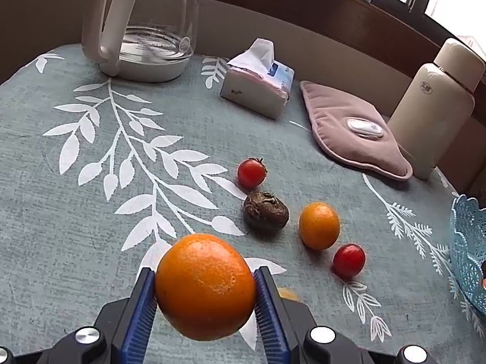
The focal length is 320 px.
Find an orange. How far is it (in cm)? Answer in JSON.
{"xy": [206, 286], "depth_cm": 10.4}
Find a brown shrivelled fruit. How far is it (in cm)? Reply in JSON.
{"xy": [265, 212], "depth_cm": 26.2}
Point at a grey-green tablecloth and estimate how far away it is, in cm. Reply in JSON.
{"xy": [3, 215], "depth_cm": 20.3}
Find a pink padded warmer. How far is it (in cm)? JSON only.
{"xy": [351, 133], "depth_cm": 41.9}
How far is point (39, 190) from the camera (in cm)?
23.1
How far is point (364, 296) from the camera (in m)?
0.24
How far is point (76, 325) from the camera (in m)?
0.17
